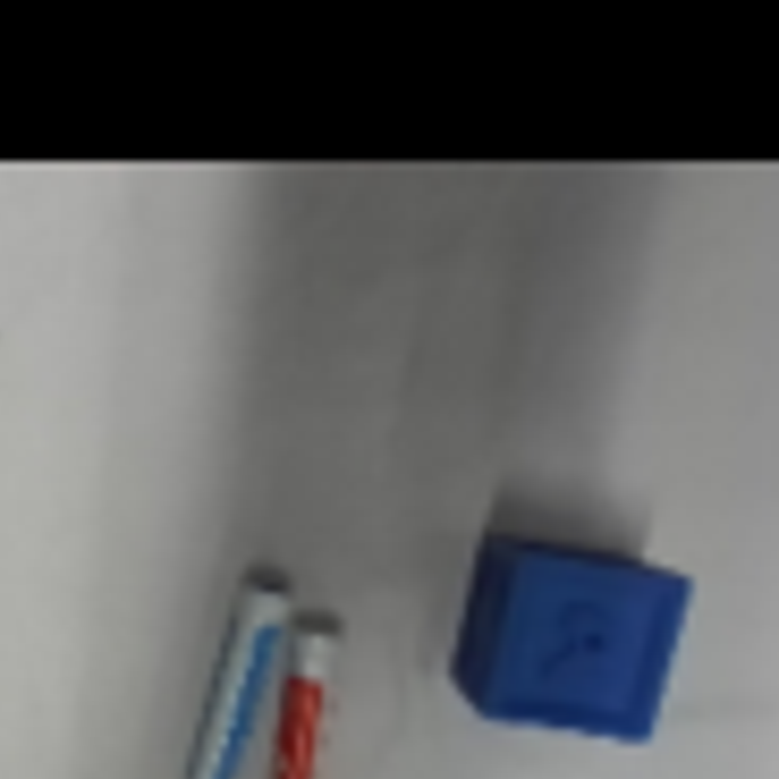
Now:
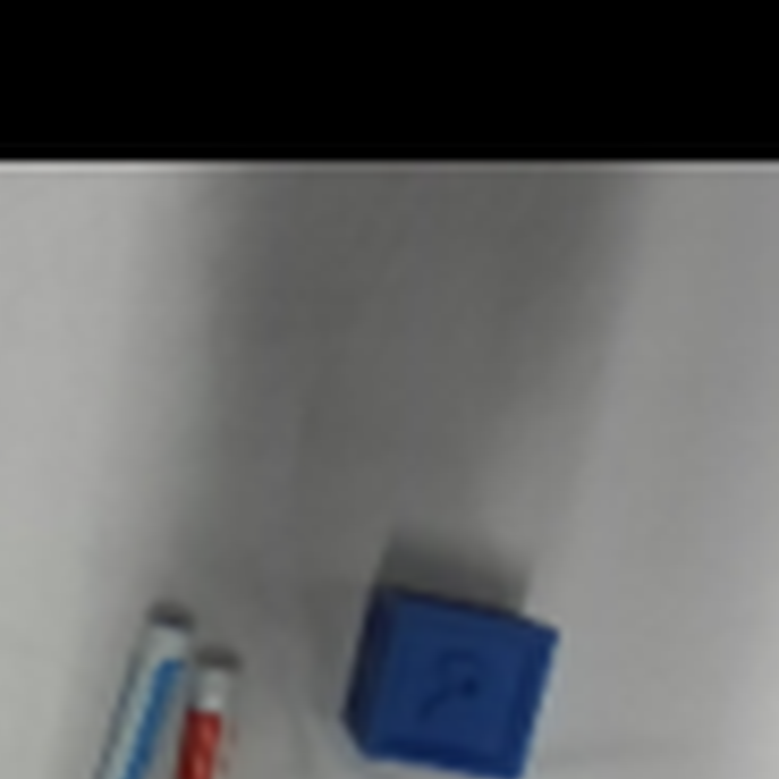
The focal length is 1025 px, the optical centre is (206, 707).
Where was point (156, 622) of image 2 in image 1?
[252, 586]
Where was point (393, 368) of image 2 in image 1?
[500, 300]
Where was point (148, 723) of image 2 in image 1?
[247, 690]
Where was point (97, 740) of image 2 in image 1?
[194, 711]
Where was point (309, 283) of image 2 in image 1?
[406, 213]
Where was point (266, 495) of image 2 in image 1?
[365, 445]
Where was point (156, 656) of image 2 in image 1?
[253, 621]
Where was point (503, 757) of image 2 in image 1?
[631, 715]
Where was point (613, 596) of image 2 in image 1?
[745, 538]
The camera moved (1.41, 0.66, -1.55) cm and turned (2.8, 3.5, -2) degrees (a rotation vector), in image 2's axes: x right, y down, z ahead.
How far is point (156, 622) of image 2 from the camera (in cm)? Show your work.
Same point in image 1: (252, 586)
Lens distortion: small
Corrected for the turn = (252, 586) rotated by (-2.8, -3.5, 2) degrees = (193, 637)
Parallax in x = 193 − 156 = 37 px
Pixels from centre = 193 − 206 = -13 px
Depth = (focal length × move right − pixels from centre × move ahead) ÷ parallax = (1025 × 1.41 − (-13) × (-1.55)) ÷ 37 = (1445.25 − 20.15) ÷ 37 = 1425.1 ÷ 37 = 38.5 cm
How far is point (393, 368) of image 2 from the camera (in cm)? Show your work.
Same point in image 1: (500, 300)
Lens distortion: small
Corrected for the turn = (500, 300) rotated by (-2.8, -3.5, 2) degrees = (441, 372)
Parallax in x = 441 − 393 = 48 px
Pixels from centre = 441 − 206 = 235 px
Depth = (focal length × move right − pixels from centre × move ahead) ÷ parallax = (1025 × 1.41 − 235 × (-1.55)) ÷ 48 = (1445.25 − (-364.25)) ÷ 48 = 1809.5 ÷ 48 = 37.7 cm
